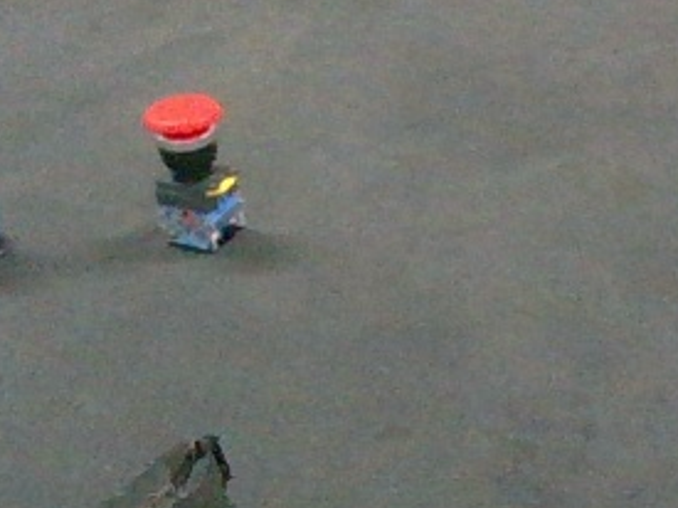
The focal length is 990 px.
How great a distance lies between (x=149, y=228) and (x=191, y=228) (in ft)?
0.139

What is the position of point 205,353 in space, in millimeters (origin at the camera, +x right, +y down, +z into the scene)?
(-60, 47, 484)

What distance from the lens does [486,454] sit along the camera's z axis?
405 mm

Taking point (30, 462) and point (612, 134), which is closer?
point (30, 462)

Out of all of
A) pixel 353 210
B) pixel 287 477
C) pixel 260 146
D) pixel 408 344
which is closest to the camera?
pixel 287 477

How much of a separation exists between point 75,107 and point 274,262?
284mm

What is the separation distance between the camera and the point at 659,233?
21.39 inches

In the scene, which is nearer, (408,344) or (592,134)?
(408,344)

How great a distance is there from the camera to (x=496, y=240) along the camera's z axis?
1.808ft

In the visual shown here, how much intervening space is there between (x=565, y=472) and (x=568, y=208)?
0.733ft

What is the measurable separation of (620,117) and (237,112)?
0.272 metres

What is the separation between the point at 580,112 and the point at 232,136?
0.244 metres

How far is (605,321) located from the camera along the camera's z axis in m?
0.476

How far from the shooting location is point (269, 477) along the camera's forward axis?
409 millimetres

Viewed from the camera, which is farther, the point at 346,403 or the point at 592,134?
the point at 592,134

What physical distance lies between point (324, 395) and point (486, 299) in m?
0.104

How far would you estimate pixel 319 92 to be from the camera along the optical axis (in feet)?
2.485

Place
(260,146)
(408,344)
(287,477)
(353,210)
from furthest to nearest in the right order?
(260,146), (353,210), (408,344), (287,477)

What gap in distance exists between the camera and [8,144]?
2.311 feet

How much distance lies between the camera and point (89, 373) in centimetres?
48.0

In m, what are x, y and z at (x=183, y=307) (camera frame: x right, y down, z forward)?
(-0.075, 0.027, 0.519)

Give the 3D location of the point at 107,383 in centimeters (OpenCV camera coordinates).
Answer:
(-10.1, 5.8, 47.1)

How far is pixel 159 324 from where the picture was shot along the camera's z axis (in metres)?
0.508
